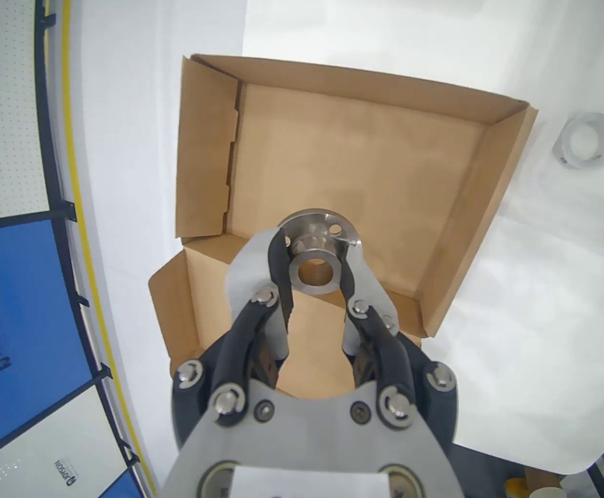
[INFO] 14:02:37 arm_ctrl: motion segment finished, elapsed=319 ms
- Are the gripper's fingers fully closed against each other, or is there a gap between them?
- The gripper is partly open, with its fingers apart around a metal part.
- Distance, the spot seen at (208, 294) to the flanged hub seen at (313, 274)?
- About 23.3 cm.
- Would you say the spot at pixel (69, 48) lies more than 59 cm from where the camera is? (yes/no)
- Yes.
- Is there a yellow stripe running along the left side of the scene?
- Yes, a yellow stripe runs down the left side.
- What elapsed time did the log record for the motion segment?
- The log recorded an elapsed time of 319 ms.
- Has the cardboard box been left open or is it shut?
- The cardboard box is open.
